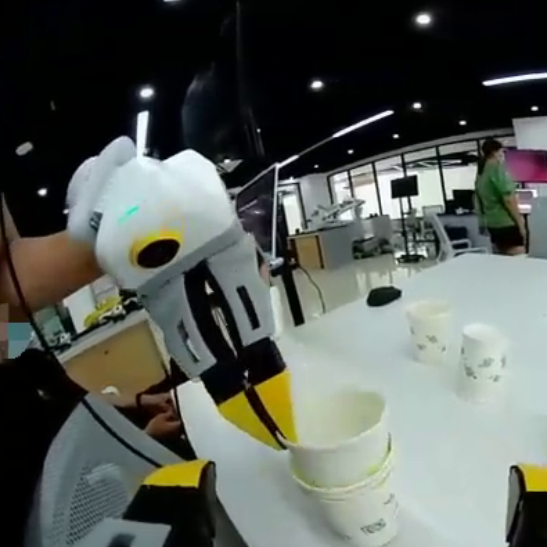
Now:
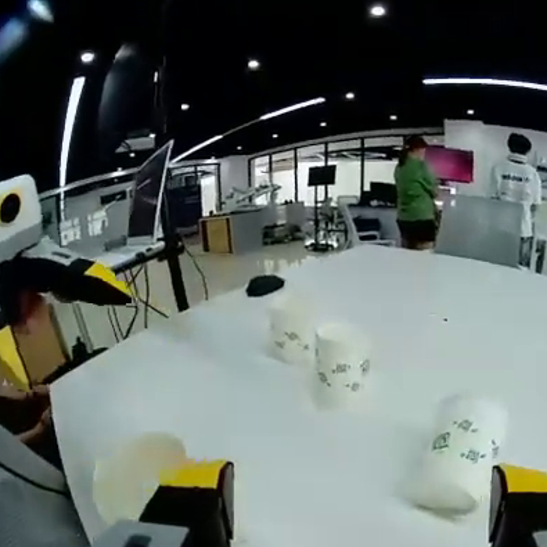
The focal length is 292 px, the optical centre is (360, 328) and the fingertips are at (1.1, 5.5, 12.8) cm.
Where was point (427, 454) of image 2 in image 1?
out of view
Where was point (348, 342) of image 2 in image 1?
[489, 340]
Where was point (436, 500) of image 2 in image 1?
out of view
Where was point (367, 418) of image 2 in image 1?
[507, 406]
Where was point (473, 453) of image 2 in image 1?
out of view
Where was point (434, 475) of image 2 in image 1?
out of view
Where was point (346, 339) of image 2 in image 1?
[488, 338]
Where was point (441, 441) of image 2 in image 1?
out of view
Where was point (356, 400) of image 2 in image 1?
[497, 391]
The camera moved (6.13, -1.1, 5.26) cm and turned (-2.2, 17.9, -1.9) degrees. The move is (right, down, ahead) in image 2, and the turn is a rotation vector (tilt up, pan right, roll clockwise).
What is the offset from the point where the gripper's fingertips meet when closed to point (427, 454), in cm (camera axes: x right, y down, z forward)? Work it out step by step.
In image 1: out of view, so can't triangulate
Estimated depth ≈ 21.2 cm
Right of the camera ≈ 5.3 cm
Down from the camera ≈ 10.0 cm
Offset = (right, down, depth) - fingertips = (5.3, 10.0, 21.2) - (1.1, 5.5, 12.8) = (4.2, 4.5, 8.4) cm
Between the fingers? no
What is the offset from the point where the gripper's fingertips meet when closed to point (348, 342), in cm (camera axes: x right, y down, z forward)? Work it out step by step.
In image 1: (489, 340)
Lens distortion: too large to triangulate
Estimated depth ≈ 29.5 cm
Right of the camera = (x - centre x) · depth / focal length = (348 - 360) · 29.5 / 292 = -1.2 cm
Down from the camera = (y - centre y) · depth / focal length = (342 - 328) · 29.5 / 292 = 1.4 cm
Offset = (right, down, depth) - fingertips = (-1.2, 1.4, 29.5) - (1.1, 5.5, 12.8) = (-2.3, -4.1, 16.7) cm
Between the fingers? no
